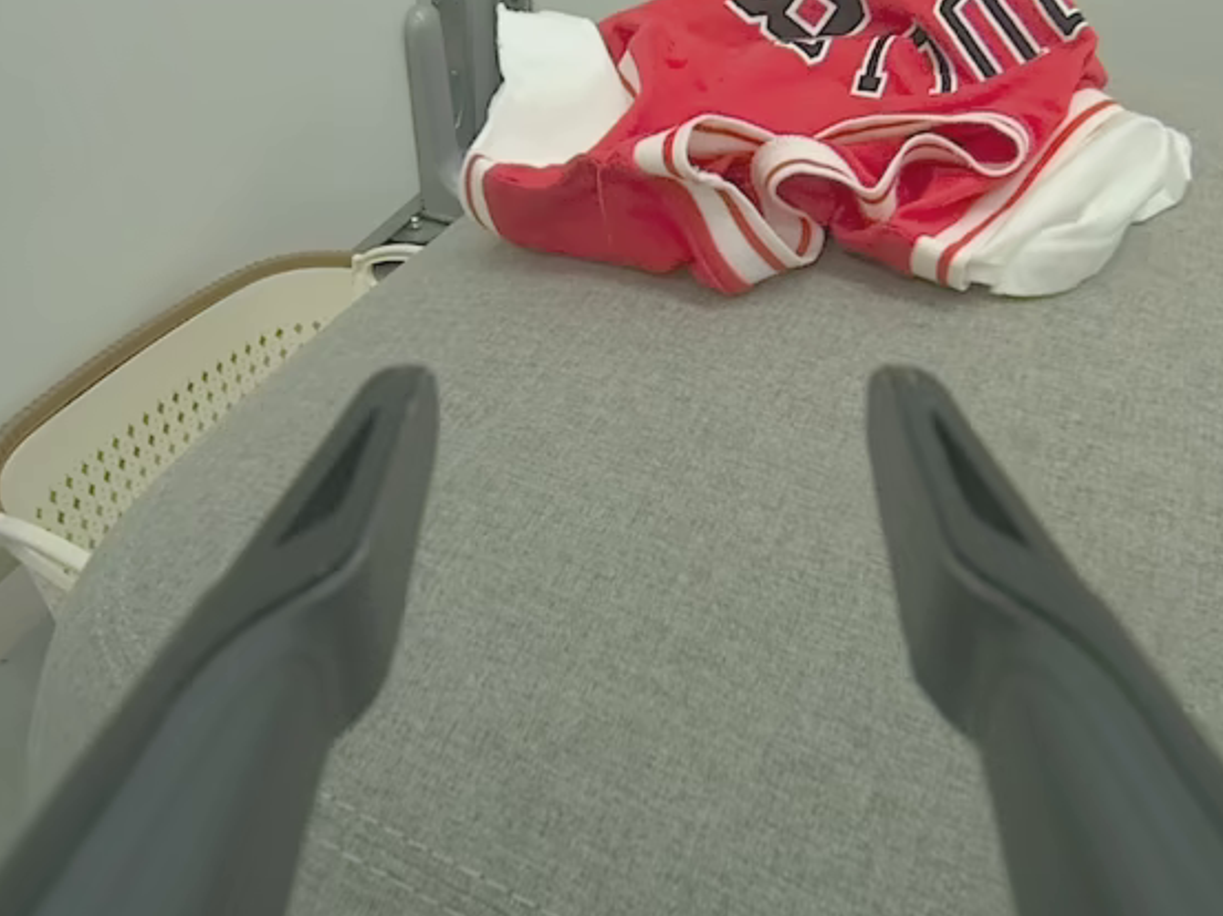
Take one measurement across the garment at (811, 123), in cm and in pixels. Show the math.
Physical size ~ 22.1 cm
Opposite edges: (490, 121), (1164, 126)
Size in the image = sqrt((1164 - 490)**2 + (126 - 121)**2) = 674 px
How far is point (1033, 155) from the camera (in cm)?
35.5
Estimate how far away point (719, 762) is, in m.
0.225
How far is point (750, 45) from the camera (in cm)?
46.1
